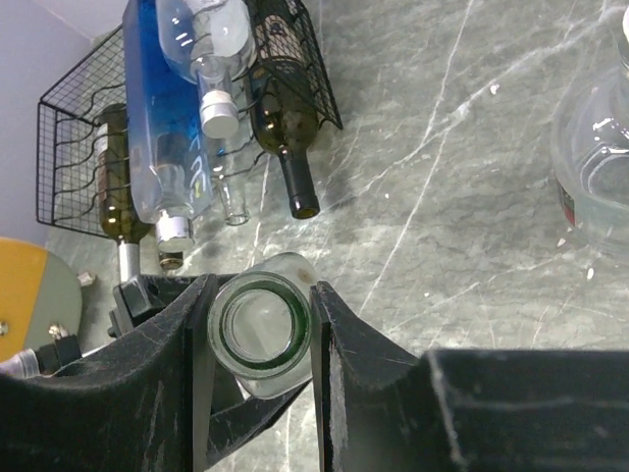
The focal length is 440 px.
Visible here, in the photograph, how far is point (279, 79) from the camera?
1.527 feet

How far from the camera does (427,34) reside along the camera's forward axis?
0.478 metres

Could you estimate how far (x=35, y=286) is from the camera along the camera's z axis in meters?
0.590

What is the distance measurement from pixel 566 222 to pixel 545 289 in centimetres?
5.7

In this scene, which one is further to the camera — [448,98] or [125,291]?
[448,98]

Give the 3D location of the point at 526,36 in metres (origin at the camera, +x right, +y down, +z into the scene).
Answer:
(0.198, -0.188, 0.425)

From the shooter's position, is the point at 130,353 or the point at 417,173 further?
the point at 417,173

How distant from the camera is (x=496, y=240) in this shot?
40.0cm

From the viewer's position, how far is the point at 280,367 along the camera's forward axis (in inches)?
5.01

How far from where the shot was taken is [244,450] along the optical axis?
19.02 inches

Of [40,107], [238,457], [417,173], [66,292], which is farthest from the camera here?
[40,107]

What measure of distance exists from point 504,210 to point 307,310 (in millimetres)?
321

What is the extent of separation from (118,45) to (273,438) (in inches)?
29.37

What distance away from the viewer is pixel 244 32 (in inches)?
16.55

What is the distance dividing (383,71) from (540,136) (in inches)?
7.17

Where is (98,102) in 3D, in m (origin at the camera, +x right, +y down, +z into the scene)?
(-0.408, -0.252, 0.803)

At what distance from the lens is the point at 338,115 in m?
0.508

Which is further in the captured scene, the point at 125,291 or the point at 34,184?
the point at 34,184

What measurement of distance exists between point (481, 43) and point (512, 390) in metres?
0.483

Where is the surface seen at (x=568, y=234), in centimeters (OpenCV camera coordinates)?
(20.6, -0.1, 37.3)

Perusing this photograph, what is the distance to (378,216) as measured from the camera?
0.462 m

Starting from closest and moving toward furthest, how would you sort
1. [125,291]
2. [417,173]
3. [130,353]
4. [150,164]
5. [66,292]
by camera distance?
[130,353] → [125,291] → [150,164] → [417,173] → [66,292]

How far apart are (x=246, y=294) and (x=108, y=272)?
62.3 centimetres
